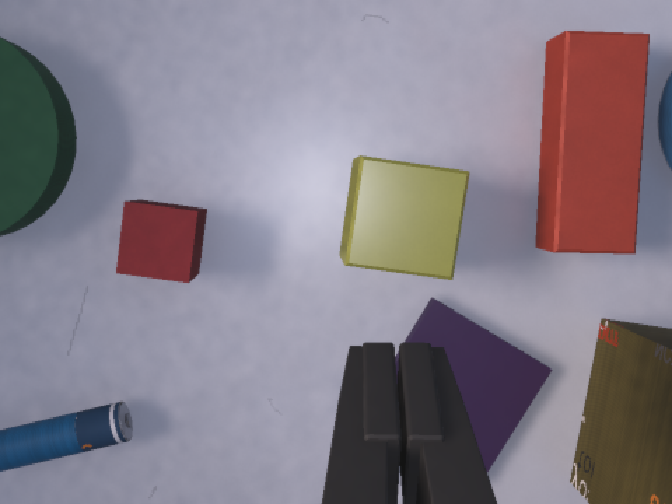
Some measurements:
Q1. Say the depth of the cube @ x=403, y=217. Give it in m. Leave out the unit.
A1. 0.220

Q2. Taking depth into account, what's the distance between the battery @ x=55, y=437 and the block @ x=161, y=241? Give it in m. Leave out the unit.
A2. 0.080

Q3. Please give distance of the tile @ x=482, y=374 from the cube @ x=403, y=217. Give it in m. Leave out the unit.
A3. 0.073

Q4. What distance separates the battery @ x=55, y=437 from the camera? Give it in m. Leave out the unit.
A4. 0.243

Q5. Estimate, in the real 3D scene, the distance from the point at x=56, y=496 to the point at x=228, y=301. Give it in m. Leave out the unit.
A5. 0.096

Q6. how far away is the point at x=510, y=128 from the point at x=98, y=377
Give it in m. Leave out the unit.
A6. 0.174

Q7. Which one is closer to the lens, the point at x=510, y=128 or the point at x=378, y=205, in this image?
A7. point at x=378, y=205

